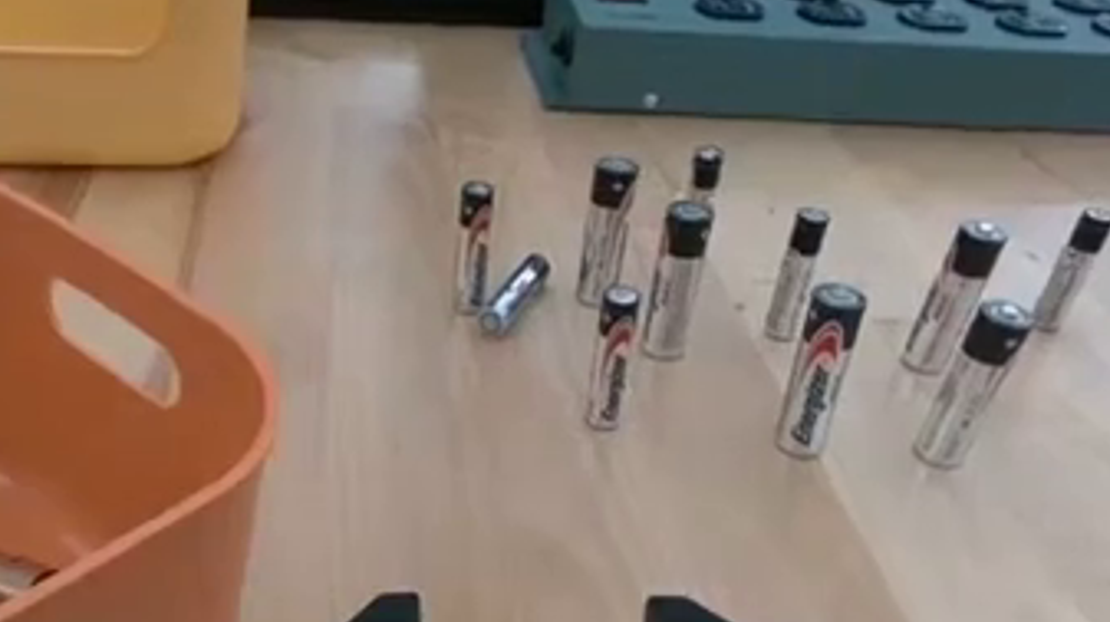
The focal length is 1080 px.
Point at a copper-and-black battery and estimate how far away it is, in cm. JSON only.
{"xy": [617, 172], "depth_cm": 33.9}
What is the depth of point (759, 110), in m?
0.510
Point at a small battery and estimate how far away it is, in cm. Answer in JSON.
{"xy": [976, 245], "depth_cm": 31.8}
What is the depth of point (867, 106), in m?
0.511
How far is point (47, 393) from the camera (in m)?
0.249
